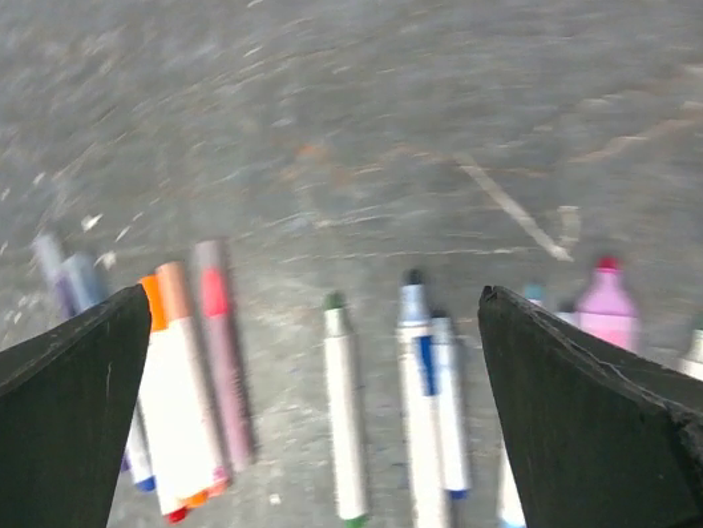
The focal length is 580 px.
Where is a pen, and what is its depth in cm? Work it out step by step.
Pixel: (207, 252)
Endpoints: (205, 241), (241, 469)
Apparent size = √((241 - 205)² + (469 - 241)²) = 231 px
True size ≈ 12.0 cm
Distance from the camera = focal length × true size / apparent size = 580 × 12.0 / 231 = 30.1 cm
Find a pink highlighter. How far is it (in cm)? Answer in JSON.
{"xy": [606, 307], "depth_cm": 24.5}
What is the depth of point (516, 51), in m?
0.273
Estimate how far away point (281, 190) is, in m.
0.301
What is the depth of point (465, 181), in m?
0.276
